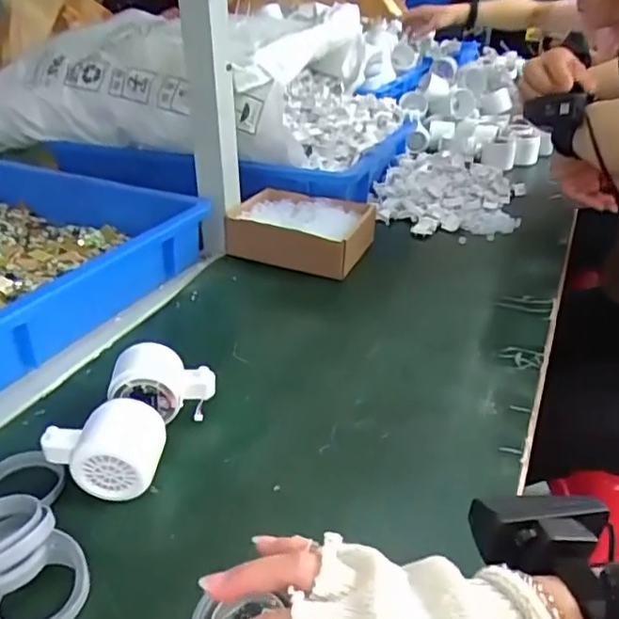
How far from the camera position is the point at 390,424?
1.617 feet

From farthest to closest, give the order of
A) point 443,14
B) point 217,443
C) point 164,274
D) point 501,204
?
point 443,14 → point 501,204 → point 164,274 → point 217,443

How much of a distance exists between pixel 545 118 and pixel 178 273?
493 millimetres

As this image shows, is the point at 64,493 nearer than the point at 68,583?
No

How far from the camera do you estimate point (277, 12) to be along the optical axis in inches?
47.71

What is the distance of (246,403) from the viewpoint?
1.742ft

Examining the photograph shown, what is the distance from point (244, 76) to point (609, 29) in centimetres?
126.5

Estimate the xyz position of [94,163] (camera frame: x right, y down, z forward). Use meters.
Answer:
(-0.383, -0.260, 1.046)

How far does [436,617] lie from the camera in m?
0.255

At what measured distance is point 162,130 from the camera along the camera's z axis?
88.9cm

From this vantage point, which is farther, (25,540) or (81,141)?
(81,141)

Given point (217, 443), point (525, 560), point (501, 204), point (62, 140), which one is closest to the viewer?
point (525, 560)

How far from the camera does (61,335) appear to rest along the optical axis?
58.3cm

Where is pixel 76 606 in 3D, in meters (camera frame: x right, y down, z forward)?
(-0.142, 0.182, 0.360)

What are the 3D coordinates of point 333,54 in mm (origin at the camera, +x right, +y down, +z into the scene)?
(44, -473, 1088)

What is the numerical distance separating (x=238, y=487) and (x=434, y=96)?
113.2 cm

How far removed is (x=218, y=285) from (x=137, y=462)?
343mm

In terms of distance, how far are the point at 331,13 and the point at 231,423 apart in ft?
2.607

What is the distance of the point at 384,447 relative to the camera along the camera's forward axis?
1.546 ft

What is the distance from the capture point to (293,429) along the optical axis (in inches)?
19.10

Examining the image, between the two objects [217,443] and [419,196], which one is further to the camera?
[419,196]

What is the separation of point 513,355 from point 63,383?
437 millimetres

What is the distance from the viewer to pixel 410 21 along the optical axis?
5.611 ft
